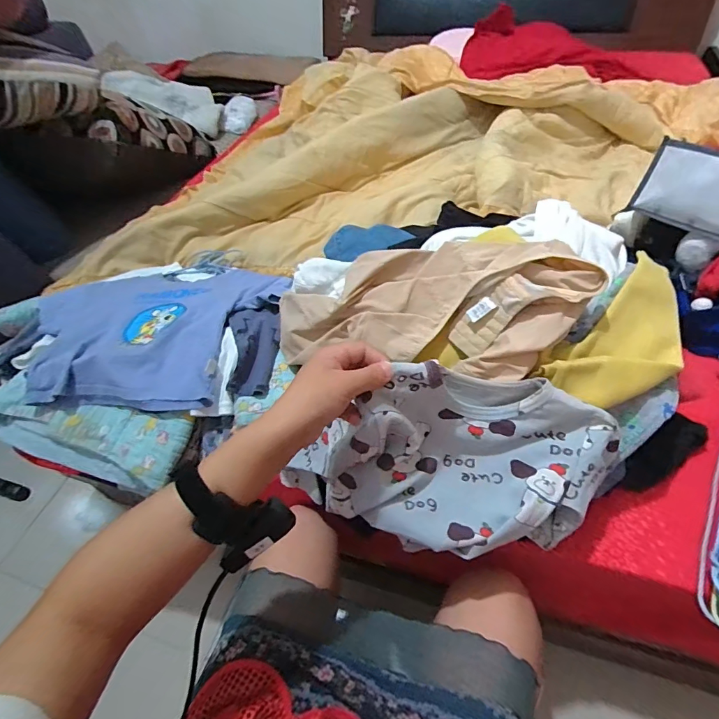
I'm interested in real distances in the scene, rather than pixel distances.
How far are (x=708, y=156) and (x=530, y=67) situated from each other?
1.220 metres

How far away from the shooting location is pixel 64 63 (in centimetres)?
102.4

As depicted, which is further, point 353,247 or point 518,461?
point 353,247

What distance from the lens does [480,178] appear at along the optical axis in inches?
39.12

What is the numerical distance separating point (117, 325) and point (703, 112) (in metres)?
1.629

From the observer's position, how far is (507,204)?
89.9 centimetres

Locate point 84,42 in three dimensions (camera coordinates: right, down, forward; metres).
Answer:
(-1.384, -1.591, 2.120)

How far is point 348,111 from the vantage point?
1262 mm

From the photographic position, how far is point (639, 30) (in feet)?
6.085

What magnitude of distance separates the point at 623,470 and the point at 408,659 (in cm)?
33.7

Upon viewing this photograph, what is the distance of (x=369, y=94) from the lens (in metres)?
1.233

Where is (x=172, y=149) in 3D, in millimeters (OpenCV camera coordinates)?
(-623, -699, 1401)

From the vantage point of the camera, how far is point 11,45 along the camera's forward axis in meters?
0.878

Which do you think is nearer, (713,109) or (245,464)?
(245,464)

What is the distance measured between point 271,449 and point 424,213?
2.666ft

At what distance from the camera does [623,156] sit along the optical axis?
1148 mm

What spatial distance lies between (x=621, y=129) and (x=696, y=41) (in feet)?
3.905

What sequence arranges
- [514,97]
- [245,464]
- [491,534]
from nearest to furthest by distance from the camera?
[245,464]
[491,534]
[514,97]

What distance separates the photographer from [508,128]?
44.57 inches

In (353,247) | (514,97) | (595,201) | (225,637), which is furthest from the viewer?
(514,97)

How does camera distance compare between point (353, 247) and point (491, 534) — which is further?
point (353, 247)

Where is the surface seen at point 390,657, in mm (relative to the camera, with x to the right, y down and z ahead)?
(36, 346, 489)

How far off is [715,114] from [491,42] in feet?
2.668
